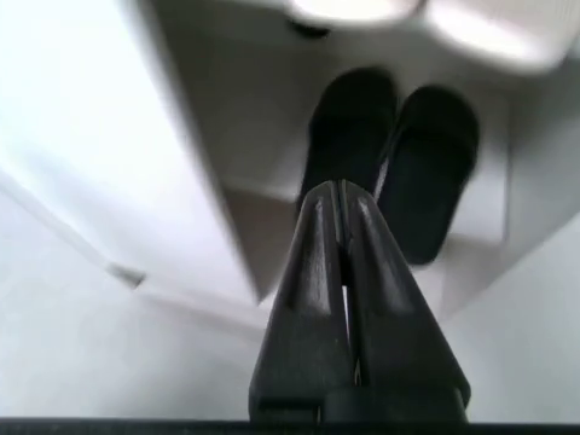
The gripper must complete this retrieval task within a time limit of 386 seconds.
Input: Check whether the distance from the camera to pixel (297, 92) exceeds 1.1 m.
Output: nope
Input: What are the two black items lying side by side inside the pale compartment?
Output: They are a pair of slippers.
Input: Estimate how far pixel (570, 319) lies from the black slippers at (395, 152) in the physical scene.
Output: approximately 0.556 m
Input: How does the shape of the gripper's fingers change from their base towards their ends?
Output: The fingers taper from a wide base to narrow tips.
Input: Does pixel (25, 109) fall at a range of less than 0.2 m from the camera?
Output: nope
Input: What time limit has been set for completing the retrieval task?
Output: 386 seconds
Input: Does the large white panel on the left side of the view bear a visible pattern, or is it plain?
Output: The white panel appears plain, with no visible pattern.
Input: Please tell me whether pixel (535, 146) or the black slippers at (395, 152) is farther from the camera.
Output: the black slippers at (395, 152)
